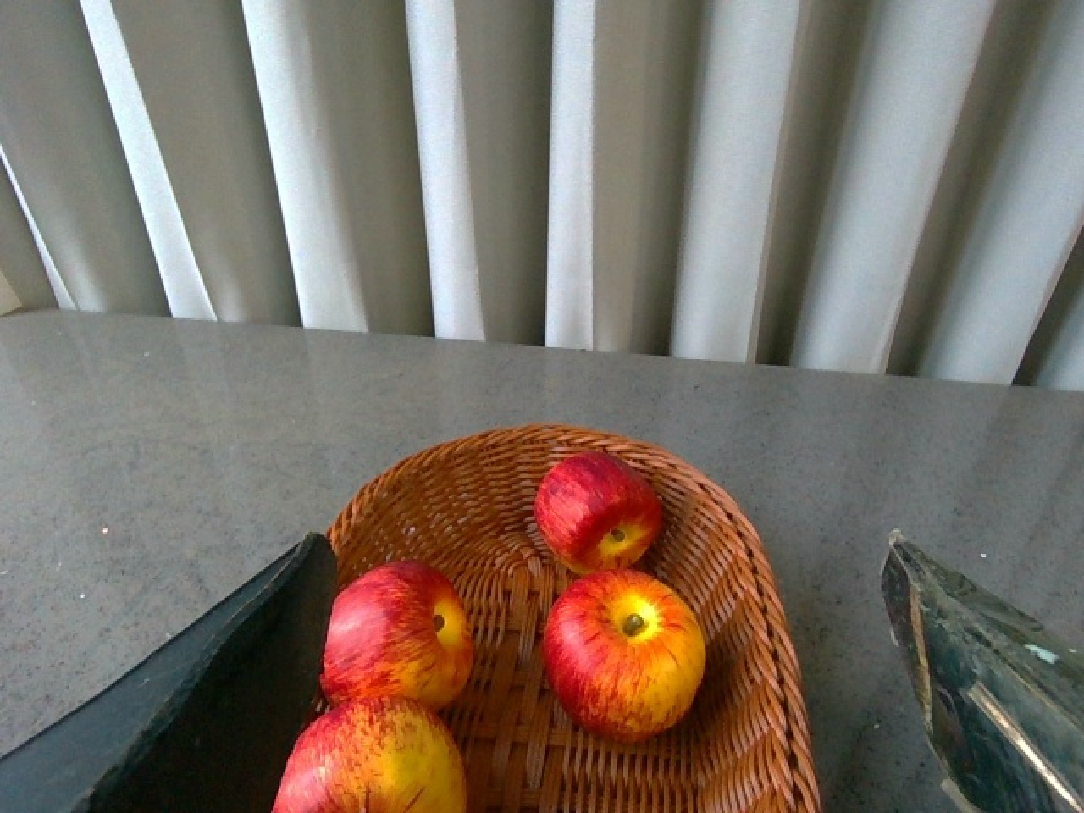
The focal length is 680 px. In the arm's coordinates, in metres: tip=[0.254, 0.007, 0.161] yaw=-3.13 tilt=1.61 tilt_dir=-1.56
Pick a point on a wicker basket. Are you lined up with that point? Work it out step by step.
Wicker basket: pixel (754, 629)
Going straight down, the gripper lands: below the picture
Error right in the picture ≈ 0.094 m
Error up in the picture ≈ 0.145 m
Picture right, in the arm's axes = (cos(yaw), sin(yaw)) = (cos(-3.13), sin(-3.13)) = (-1.000, -0.012)
Picture up, in the arm's axes = (-sin(yaw), cos(yaw)) = (0.012, -1.000)
Move = error right × picture right + error up × picture up = 0.094 × (-1.000, -0.012) + 0.145 × (0.012, -1.000) = (-0.092, -0.146) m
New position = tip + move = (0.254, 0.007) + (-0.092, -0.146) = (0.162, -0.139) m
Length of the move = √((-0.092)² + (-0.146)²) = 0.173 m
Lined up (within 0.02 m)? 0.173 ≥ 0.02, so no
